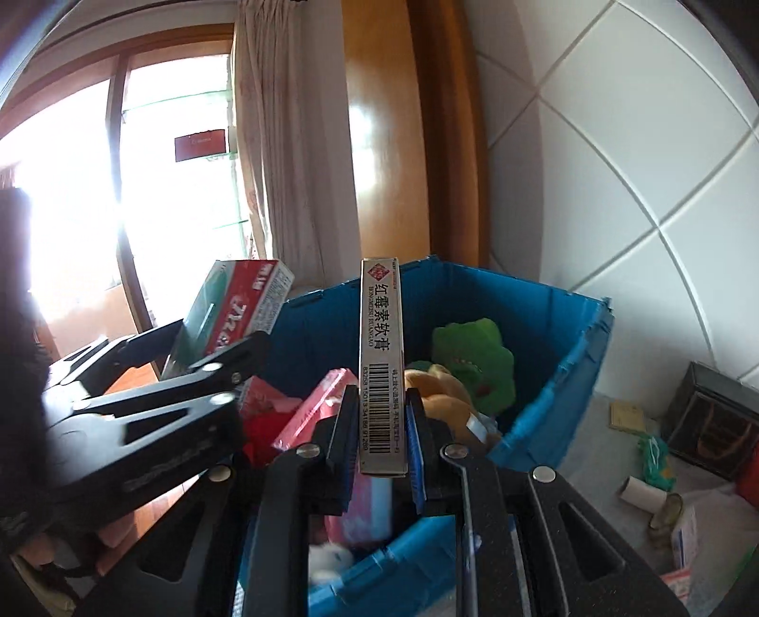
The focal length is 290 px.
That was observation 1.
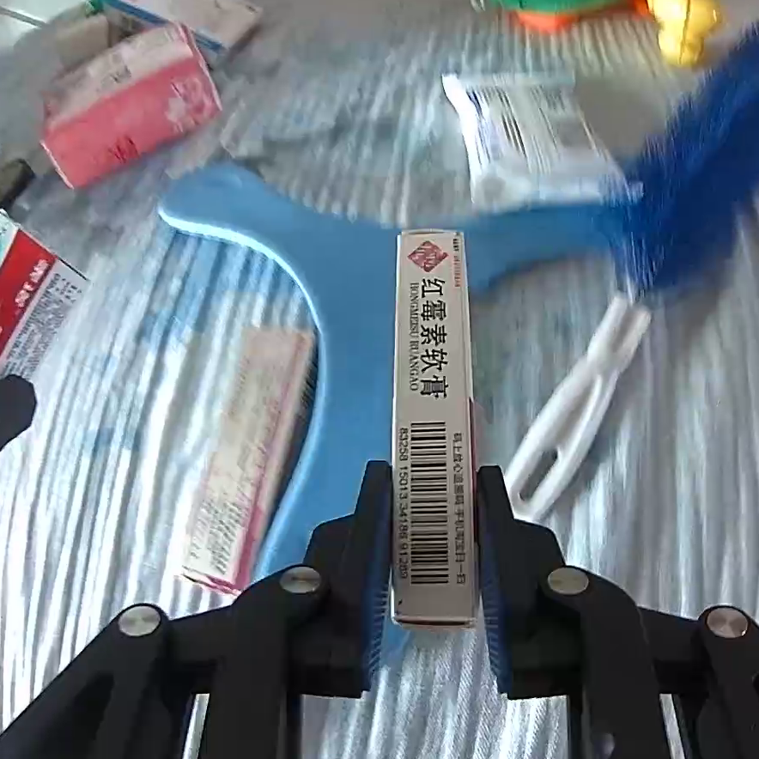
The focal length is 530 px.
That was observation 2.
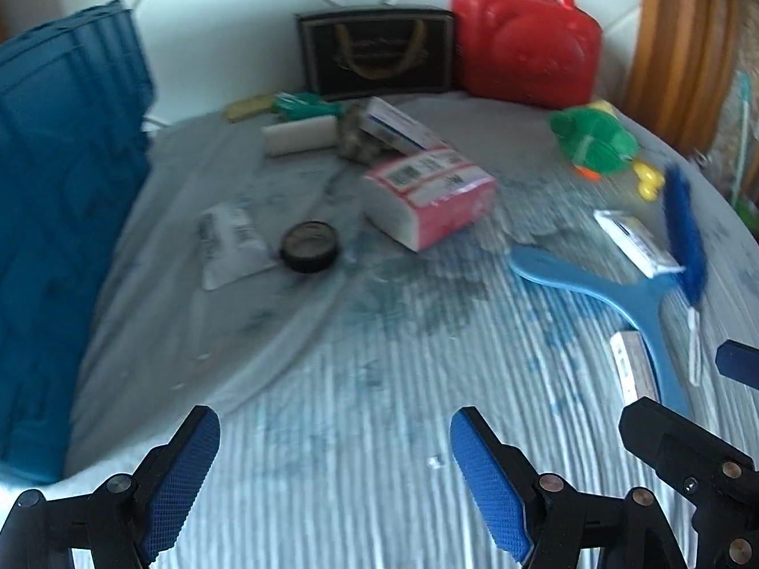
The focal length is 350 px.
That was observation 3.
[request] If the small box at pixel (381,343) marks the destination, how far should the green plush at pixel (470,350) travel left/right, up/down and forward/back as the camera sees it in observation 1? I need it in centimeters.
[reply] 16.9 centimetres to the left, 4.6 centimetres up, 40.3 centimetres back
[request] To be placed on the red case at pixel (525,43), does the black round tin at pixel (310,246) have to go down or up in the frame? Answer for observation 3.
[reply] Up
